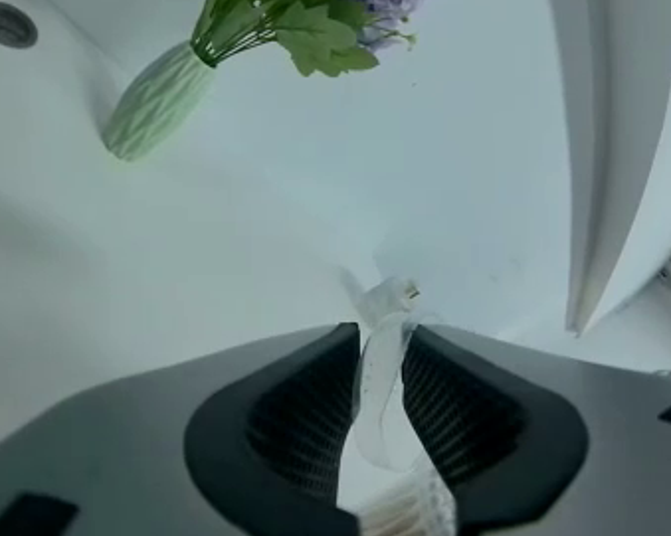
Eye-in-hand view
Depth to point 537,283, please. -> 132.5 cm
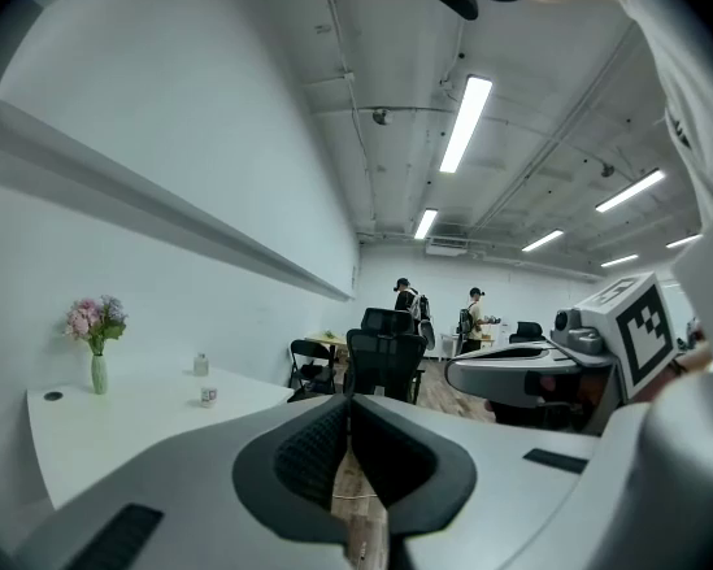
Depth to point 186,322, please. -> 78.3 cm
